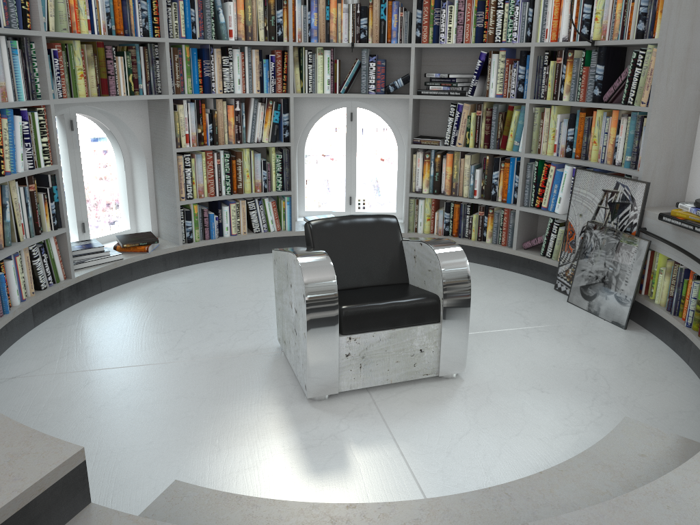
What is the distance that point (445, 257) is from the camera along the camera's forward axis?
114 inches

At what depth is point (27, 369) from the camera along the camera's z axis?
3062mm

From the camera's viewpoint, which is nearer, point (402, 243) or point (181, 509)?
point (181, 509)

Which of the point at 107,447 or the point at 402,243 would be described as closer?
the point at 107,447

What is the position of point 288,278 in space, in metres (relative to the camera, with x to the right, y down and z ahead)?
(-0.30, 0.17, 2.95)

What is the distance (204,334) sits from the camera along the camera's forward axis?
348 cm

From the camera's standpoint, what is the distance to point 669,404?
9.24 ft

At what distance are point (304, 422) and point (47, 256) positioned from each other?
2068 mm

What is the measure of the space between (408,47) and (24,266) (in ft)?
10.1

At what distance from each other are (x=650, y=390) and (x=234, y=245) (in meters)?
3.14

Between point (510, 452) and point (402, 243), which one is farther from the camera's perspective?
point (402, 243)

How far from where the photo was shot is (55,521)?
1531 mm

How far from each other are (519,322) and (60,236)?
2888 millimetres

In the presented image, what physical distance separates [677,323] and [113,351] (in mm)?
3067

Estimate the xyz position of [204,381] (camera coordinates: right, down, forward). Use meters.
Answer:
(-0.71, 0.67, 2.96)

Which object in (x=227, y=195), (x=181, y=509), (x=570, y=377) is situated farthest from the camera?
(x=227, y=195)

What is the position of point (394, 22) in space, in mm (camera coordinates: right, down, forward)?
(334, -1679, 4594)

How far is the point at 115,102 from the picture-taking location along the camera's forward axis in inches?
171

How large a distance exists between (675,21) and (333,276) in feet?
7.98

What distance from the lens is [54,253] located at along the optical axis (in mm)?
3731

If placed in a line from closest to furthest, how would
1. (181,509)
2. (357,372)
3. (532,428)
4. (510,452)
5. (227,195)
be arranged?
(181,509) < (510,452) < (532,428) < (357,372) < (227,195)

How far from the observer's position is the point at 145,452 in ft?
7.93

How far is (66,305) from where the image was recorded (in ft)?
12.5
